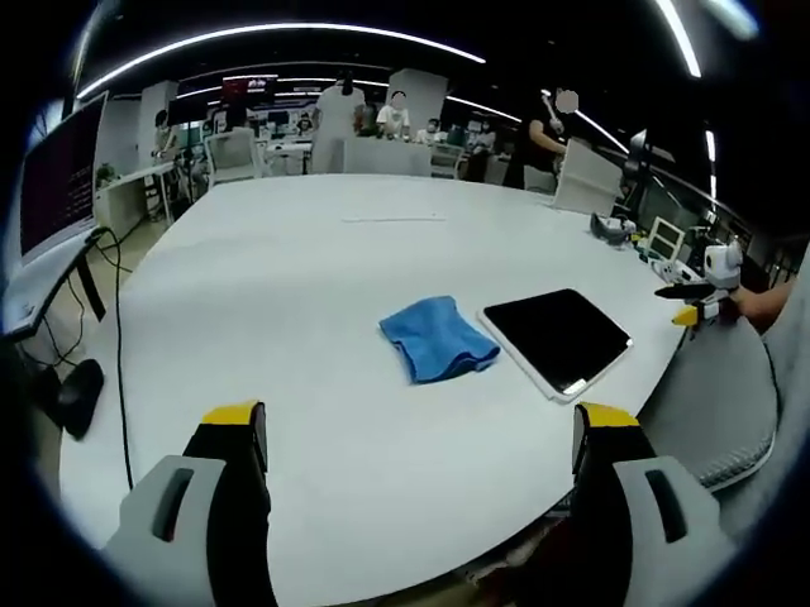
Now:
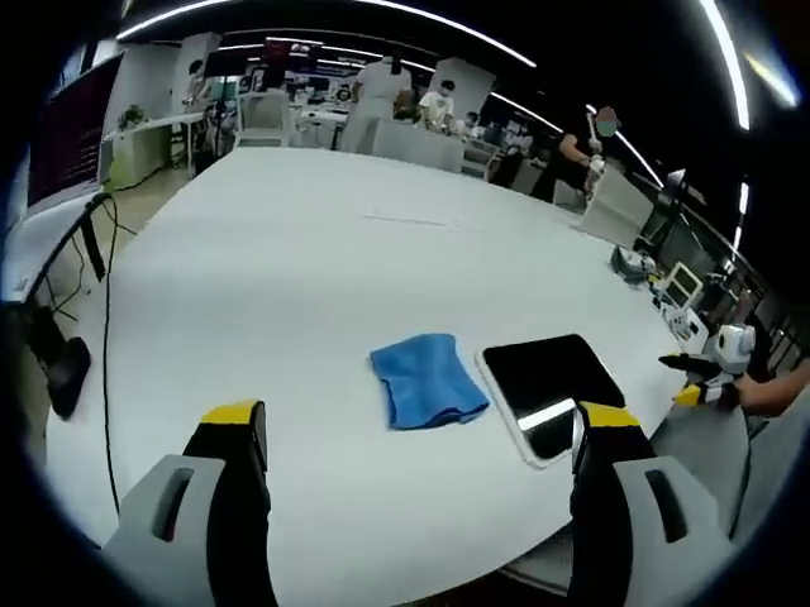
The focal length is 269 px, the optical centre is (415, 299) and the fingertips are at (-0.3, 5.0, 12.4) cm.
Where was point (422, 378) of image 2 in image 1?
[430, 334]
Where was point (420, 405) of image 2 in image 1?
[435, 357]
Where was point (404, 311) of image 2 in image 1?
[402, 288]
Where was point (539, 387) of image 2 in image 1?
[545, 334]
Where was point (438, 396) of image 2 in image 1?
[449, 346]
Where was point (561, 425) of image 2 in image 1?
[577, 361]
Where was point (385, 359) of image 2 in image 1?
[394, 325]
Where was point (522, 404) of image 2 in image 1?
[532, 350]
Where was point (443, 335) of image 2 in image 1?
[442, 298]
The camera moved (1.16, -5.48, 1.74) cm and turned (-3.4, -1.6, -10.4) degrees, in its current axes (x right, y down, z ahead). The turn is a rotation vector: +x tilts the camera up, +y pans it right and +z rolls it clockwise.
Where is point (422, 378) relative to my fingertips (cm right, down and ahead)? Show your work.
In image 1: (430, 334)
Lens distortion: small
Without the rotation = (430, 334) rotated by (3.4, 1.6, 10.4) degrees = (432, 321)
Disparity in y = 321 - 378 = -57 px
Pixels from centre = 321 - 299 = 22 px
Depth = (focal length × move down - pixels from centre × move ahead) / disparity = (269 × (-5.48) - 22 × 1.74) / (-57) = (-1474.12 - 38.28) / (-57) = -1512.4 / (-57) = 26.5 cm
Right of the camera ≈ 0.7 cm
Down from the camera ≈ 8.0 cm
From the fingertips = (right, down, depth) - fingertips = (0.7, 8.0, 26.5) - (-0.3, 5.0, 12.4) = (1.0, 3.0, 14.1) cm
Would closing now pinch that exact spot? no
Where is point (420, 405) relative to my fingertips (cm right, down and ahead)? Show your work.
In image 1: (435, 357)
Lens distortion: too large to triangulate
Estimated depth ≈ 23.8 cm
Right of the camera ≈ 0.5 cm
Down from the camera ≈ 9.9 cm
From the fingertips = (right, down, depth) - fingertips = (0.5, 9.9, 23.8) - (-0.3, 5.0, 12.4) = (0.8, 4.9, 11.4) cm
Would closing now pinch that exact spot? no
